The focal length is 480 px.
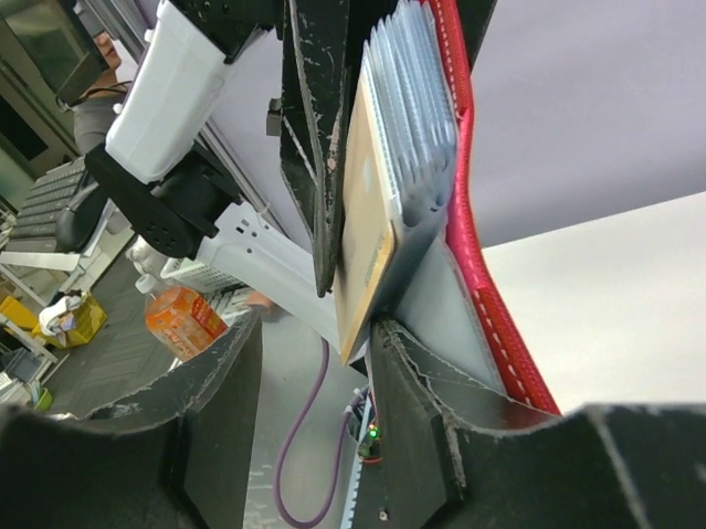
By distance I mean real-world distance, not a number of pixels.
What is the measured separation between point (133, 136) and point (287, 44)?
0.252 meters

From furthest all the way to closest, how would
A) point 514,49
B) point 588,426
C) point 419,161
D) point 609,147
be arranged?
point 609,147 > point 514,49 > point 419,161 > point 588,426

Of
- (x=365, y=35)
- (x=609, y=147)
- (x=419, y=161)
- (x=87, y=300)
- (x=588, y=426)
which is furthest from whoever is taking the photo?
(x=87, y=300)

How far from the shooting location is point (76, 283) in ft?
13.072

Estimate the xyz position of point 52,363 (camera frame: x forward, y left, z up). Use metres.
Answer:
(3.136, 2.072, -0.686)

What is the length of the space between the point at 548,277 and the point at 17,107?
517.9 centimetres

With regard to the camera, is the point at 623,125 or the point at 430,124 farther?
the point at 623,125

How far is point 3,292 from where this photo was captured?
3792 millimetres

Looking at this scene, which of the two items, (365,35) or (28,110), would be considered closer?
(365,35)

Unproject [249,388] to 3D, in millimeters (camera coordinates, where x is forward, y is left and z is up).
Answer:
(110, 24, -29)

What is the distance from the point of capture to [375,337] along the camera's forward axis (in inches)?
5.04

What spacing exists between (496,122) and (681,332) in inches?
13.04

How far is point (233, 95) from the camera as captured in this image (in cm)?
68.8

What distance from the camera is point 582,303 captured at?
0.580m

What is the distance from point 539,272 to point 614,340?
14.6cm

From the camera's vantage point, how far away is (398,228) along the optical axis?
0.343ft

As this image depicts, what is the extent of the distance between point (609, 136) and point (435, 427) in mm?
680

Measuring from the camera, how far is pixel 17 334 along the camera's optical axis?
314.6cm

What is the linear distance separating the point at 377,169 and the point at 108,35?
0.697m

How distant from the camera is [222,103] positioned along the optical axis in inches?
27.49

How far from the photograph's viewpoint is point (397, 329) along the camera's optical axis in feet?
0.406

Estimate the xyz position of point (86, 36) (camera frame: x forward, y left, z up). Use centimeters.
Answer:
(50.3, 29.3, 25.1)
